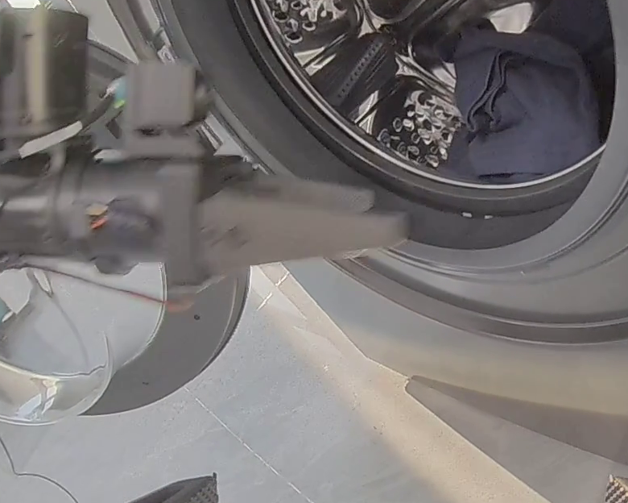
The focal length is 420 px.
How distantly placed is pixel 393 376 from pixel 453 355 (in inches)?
9.54

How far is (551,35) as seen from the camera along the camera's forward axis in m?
0.29

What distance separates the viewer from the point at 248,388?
0.83 meters

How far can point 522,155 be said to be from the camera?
0.945 ft

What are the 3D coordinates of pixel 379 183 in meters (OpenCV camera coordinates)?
(0.056, -0.060, 0.363)

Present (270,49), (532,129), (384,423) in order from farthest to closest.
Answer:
(384,423)
(270,49)
(532,129)

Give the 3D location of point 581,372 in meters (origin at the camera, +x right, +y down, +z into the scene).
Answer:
(0.195, 0.090, 0.261)

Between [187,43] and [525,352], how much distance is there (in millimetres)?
349

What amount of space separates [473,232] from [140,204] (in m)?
0.22

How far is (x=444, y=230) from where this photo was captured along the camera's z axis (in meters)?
0.31

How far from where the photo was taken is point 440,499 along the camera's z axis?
0.45 metres

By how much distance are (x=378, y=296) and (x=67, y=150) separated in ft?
1.02

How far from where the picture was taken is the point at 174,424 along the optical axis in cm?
89.2

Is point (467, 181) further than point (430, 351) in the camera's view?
No

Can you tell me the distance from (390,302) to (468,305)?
0.351ft

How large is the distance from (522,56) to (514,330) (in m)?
0.22

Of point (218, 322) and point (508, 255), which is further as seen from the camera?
point (218, 322)

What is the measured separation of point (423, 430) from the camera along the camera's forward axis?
53.5 cm

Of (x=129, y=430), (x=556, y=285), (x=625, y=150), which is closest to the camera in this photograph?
(x=625, y=150)

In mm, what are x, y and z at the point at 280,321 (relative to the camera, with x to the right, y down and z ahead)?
(-76, 153, 930)

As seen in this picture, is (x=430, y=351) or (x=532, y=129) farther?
(x=430, y=351)

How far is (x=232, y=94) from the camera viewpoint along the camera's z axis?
1.073 feet

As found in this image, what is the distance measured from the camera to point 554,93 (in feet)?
0.89
